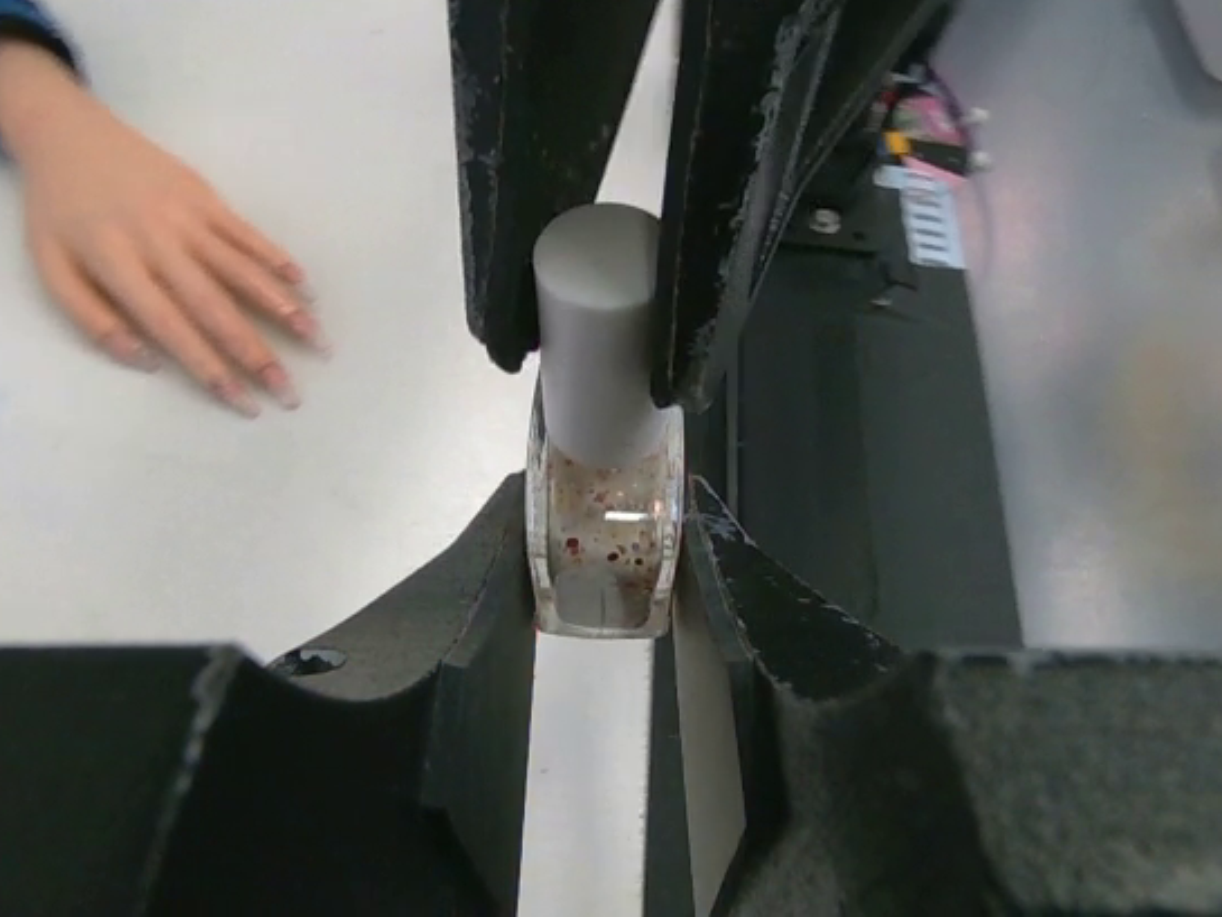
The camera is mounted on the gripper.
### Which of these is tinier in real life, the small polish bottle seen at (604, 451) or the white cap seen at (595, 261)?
The white cap

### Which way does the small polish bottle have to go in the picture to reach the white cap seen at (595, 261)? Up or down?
Up

